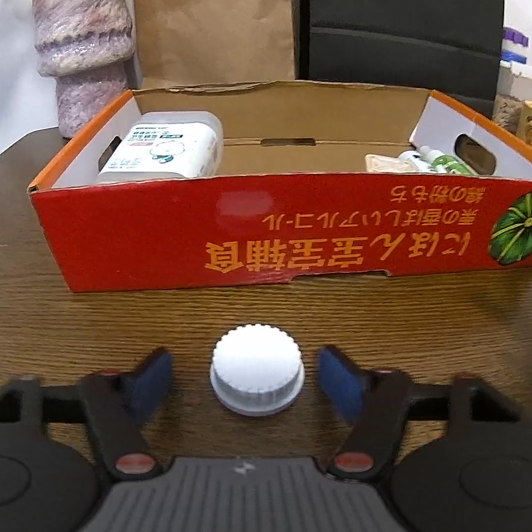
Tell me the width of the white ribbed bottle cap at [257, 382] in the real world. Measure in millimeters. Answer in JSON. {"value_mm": 39}
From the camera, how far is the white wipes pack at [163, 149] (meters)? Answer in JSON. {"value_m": 0.216}
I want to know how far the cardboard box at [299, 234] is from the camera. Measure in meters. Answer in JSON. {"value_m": 0.191}
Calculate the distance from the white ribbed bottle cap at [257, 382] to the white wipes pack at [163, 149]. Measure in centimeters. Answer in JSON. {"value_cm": 14.7}
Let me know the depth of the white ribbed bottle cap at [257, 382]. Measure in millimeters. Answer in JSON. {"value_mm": 143}
